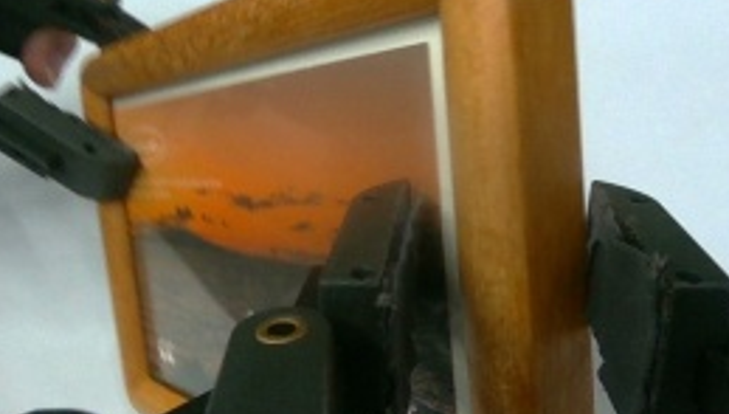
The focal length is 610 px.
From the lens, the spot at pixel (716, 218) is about 9 inches away.
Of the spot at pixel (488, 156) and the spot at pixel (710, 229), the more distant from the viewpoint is the spot at pixel (710, 229).
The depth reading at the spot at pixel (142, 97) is 8 inches.
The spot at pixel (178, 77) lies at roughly 7 inches from the camera.
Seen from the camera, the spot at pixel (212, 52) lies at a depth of 6 inches.
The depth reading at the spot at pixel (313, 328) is 3 inches.
